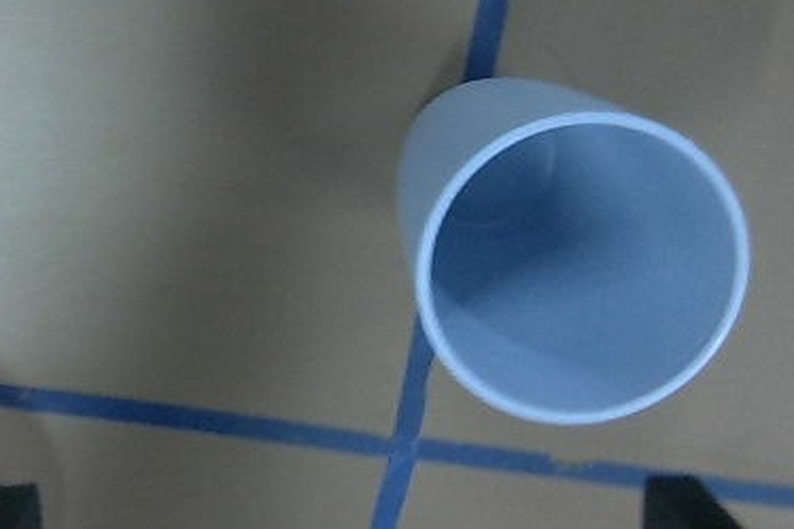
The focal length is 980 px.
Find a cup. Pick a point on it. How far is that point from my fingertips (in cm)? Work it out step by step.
Where the fingertips would meet: pixel (334, 501), depth ≈ 16.0 cm
Cup: pixel (576, 239), depth ≈ 30.3 cm
Forward = object depth - fingertip depth = 30.3 - 16.0 = 14.3 cm
Right of the fingertips ≈ 8.5 cm
Down from the fingertips ≈ -3.0 cm
Total distance = sqrt(forward^2 + right^2 + down^2) = sqrt(14.3^2 + 8.5^2 + (-3.0)^2) = 16.9 cm
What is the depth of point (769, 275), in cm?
34.2
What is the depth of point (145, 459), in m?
0.364
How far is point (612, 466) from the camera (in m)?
0.363
